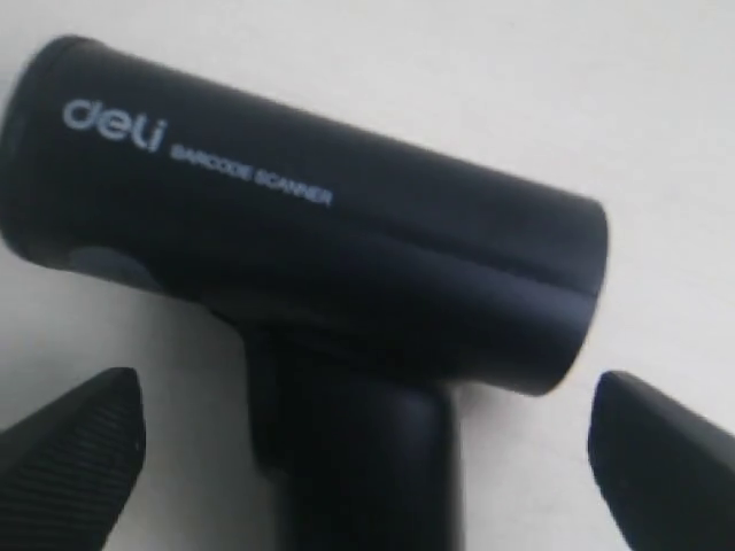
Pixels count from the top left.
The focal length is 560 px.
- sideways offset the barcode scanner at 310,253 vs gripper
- 1.1 centimeters left
